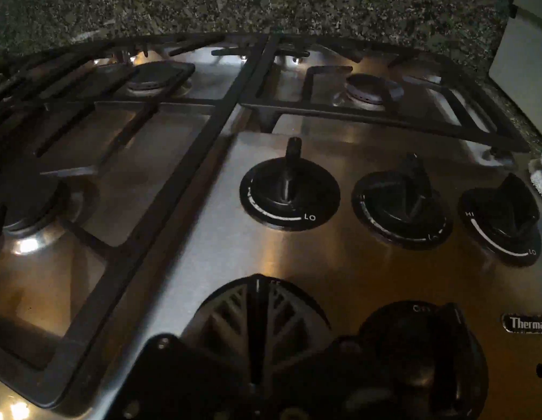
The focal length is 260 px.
Camera-to-point (83, 257) range in metres? Number only. 0.164
Estimate depth: point (227, 322). Measure in metres. Number only. 0.089
what depth is point (1, 283) at
Measure in metres. Number only. 0.149
